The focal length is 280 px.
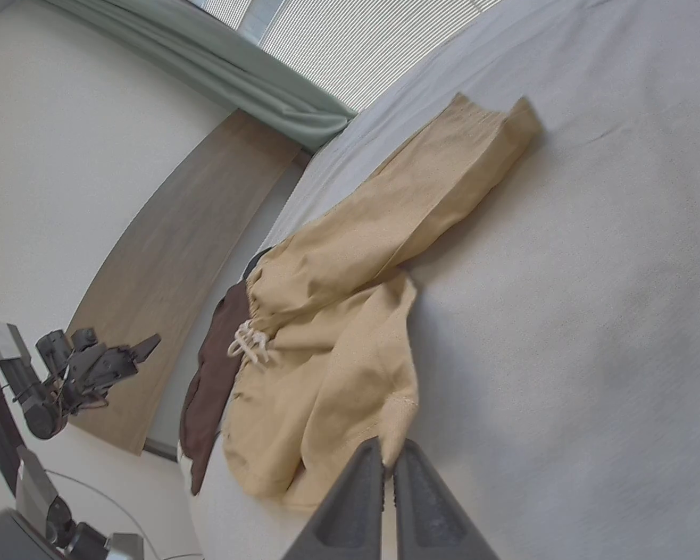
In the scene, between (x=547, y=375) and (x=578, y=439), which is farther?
(x=547, y=375)

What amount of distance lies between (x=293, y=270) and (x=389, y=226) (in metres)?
0.170

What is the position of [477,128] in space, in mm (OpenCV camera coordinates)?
(121, -151, 234)

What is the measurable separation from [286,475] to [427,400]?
0.397ft

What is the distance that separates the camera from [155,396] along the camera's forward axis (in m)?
0.779

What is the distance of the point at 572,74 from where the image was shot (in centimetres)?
16.3

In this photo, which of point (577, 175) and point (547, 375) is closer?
point (547, 375)

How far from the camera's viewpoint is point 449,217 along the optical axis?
0.171 meters

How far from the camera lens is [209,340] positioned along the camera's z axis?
572 mm

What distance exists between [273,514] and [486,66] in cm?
60.5

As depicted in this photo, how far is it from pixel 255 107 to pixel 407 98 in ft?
2.852

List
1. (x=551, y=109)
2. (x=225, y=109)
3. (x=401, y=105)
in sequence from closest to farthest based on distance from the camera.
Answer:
(x=551, y=109) → (x=401, y=105) → (x=225, y=109)

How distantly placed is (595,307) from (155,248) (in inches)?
46.24

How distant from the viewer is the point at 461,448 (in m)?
0.108

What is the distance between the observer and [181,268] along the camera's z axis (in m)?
0.950

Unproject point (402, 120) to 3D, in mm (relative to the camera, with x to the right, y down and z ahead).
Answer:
(94, -307, 484)

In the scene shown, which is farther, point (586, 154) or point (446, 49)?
point (446, 49)

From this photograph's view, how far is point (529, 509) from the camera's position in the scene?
70 mm

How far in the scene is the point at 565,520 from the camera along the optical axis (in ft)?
0.187

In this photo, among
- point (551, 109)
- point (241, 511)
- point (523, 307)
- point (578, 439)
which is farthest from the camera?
point (241, 511)

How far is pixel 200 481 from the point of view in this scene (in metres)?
0.400

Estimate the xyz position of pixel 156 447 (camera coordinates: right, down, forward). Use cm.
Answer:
(-66.5, 53.7, 73.1)

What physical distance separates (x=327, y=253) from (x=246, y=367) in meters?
0.223
